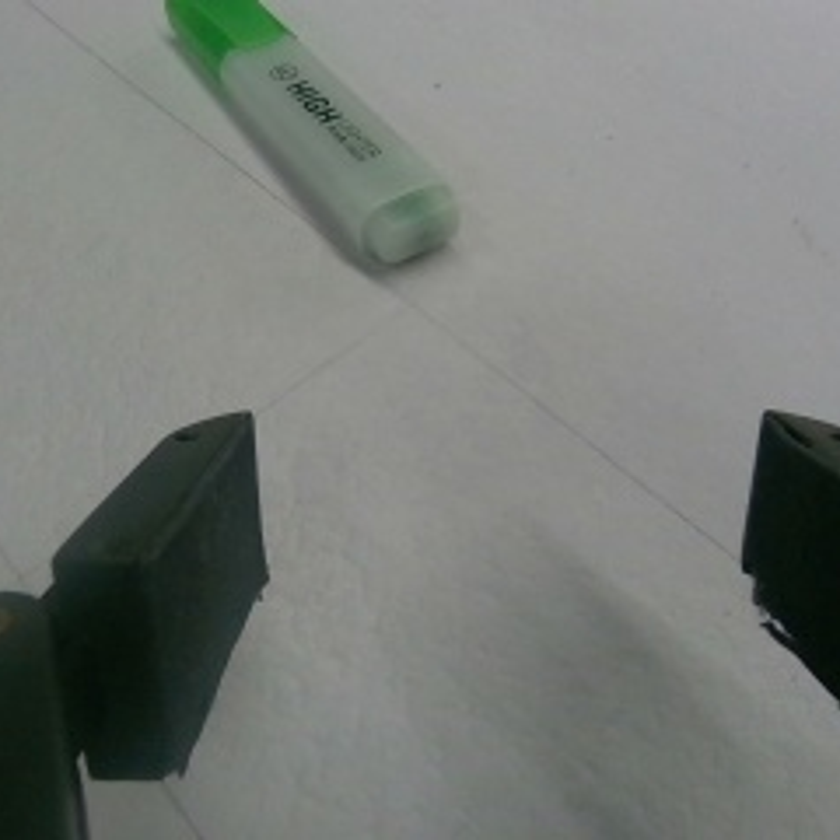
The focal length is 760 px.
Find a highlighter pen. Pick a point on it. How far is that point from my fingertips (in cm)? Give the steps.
Where the fingertips would meet: pixel (496, 463), depth ≈ 11.2 cm
Highlighter pen: pixel (362, 176), depth ≈ 17.1 cm
Ahead = object depth - fingertip depth = 17.1 - 11.2 = 5.9 cm
Right of the fingertips ≈ -2.5 cm
Down from the fingertips ≈ -6.1 cm
Distance = √(ahead² + right² + down²) = √(5.9² + (-2.5)² + (-6.1)²) = 8.8 cm
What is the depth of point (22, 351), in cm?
16.0
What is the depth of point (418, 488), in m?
0.14
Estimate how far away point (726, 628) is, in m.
0.13
